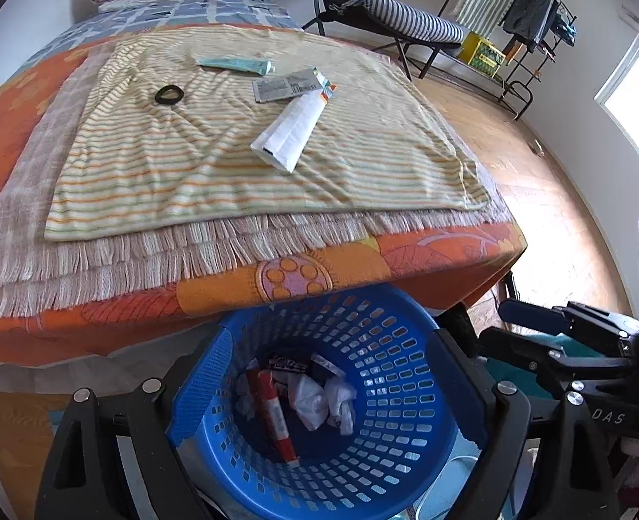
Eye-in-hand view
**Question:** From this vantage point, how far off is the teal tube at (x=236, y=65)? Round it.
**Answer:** 27 cm

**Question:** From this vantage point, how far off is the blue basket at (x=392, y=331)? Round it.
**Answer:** 30 cm

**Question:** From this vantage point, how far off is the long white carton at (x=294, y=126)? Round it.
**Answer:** 23 cm

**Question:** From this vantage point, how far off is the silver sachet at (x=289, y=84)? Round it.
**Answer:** 28 cm

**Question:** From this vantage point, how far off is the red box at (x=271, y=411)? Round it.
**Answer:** 32 cm

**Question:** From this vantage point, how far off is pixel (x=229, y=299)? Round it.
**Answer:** 17 cm

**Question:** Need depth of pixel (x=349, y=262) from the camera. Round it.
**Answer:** 21 cm

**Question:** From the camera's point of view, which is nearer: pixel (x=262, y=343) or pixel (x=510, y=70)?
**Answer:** pixel (x=262, y=343)

